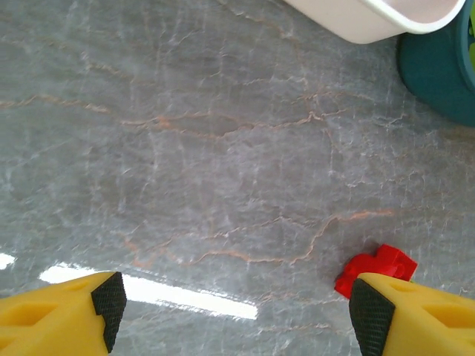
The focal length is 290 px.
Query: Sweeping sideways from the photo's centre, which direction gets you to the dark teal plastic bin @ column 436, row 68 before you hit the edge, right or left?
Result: right
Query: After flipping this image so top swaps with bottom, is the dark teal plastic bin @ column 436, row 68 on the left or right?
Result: right
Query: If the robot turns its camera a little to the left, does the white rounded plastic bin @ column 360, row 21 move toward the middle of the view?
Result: no
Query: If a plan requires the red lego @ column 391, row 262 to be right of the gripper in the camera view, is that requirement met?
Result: yes
